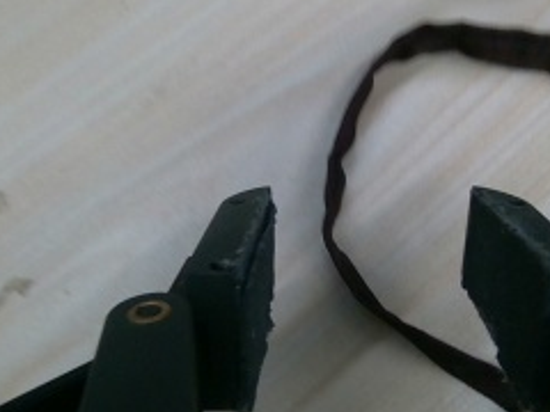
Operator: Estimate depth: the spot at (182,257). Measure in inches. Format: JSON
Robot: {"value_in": 5.6}
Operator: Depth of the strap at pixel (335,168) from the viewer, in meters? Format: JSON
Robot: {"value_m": 0.139}
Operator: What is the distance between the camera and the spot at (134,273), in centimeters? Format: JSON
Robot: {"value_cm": 14.2}
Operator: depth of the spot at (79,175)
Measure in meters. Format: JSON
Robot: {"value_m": 0.152}
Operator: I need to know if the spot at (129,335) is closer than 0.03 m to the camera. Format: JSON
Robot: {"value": false}
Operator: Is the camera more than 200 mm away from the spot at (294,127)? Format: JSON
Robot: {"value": false}
